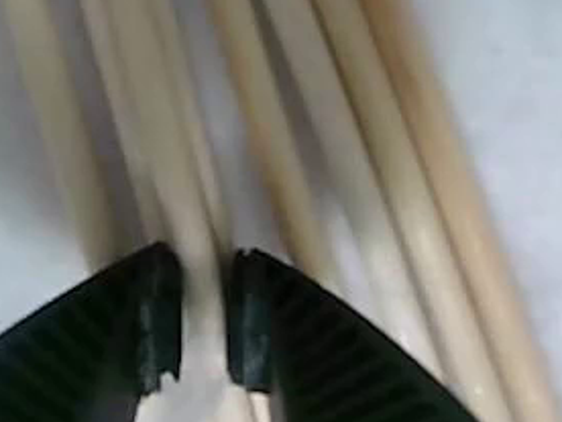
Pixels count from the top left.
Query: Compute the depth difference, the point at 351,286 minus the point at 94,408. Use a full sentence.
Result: Behind the point at 94,408, at a greater camera distance, sits the point at 351,286, by 2.1 inches.
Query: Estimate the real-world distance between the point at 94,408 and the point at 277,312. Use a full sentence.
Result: Taking depth into account, the point at 94,408 and the point at 277,312 are 1.1 inches apart.
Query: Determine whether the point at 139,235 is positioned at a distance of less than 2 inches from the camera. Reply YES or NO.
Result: NO
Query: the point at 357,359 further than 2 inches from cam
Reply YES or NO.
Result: YES
